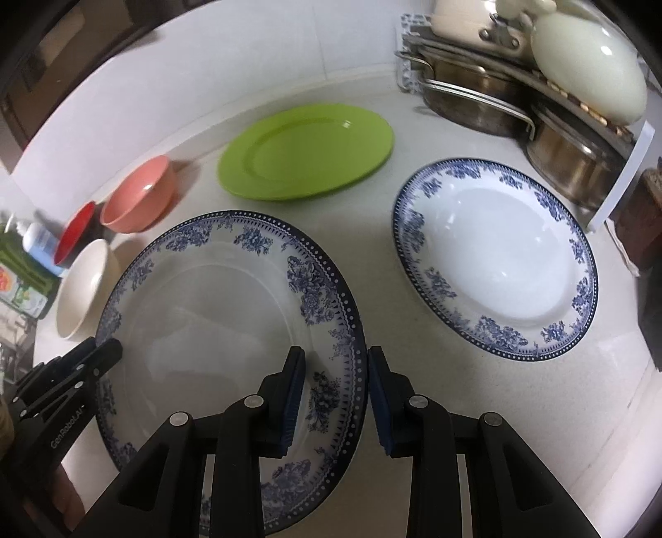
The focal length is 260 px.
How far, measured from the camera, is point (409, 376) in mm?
155

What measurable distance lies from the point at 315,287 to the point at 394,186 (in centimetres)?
16.2

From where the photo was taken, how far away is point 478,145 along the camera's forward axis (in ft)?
0.872

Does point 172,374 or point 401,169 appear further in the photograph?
point 401,169

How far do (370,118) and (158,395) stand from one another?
0.366 metres

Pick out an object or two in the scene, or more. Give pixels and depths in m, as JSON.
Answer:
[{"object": "green plate", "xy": [305, 152], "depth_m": 0.279}, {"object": "large blue-flowered plate", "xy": [215, 314], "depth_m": 0.147}]

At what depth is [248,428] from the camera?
6.4 cm

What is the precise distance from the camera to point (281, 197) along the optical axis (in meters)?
0.227

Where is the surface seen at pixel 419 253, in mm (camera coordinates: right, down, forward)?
(65, -24, 187)

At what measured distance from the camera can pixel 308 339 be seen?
0.409ft

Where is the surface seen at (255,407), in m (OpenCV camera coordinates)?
(-0.025, 0.039, 0.072)

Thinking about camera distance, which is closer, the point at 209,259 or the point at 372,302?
the point at 209,259

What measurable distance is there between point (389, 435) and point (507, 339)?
0.419ft

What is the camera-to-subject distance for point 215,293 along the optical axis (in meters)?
0.152

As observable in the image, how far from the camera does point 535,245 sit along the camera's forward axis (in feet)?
0.604

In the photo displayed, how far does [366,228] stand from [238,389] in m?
0.161

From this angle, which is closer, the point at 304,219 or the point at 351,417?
the point at 351,417

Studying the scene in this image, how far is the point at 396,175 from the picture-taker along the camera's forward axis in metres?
0.245
